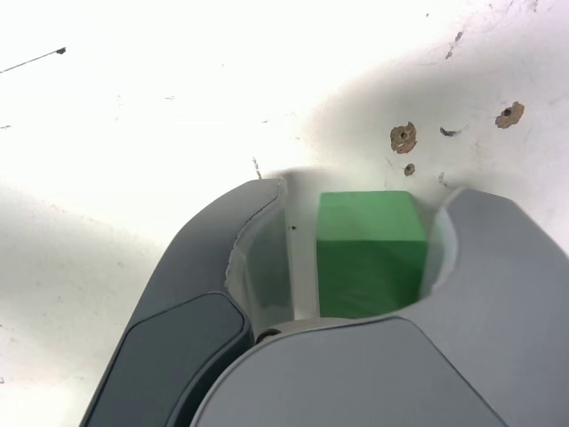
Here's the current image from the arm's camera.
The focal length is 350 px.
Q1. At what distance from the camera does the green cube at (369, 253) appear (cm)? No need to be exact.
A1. 12 centimetres

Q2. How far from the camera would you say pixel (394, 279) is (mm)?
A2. 127 millimetres

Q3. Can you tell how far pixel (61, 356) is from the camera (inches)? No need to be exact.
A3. 10 inches

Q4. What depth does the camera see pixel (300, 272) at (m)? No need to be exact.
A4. 0.18 metres

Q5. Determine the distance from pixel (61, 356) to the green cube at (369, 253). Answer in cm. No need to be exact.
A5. 25 centimetres

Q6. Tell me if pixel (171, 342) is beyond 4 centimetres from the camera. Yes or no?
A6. yes

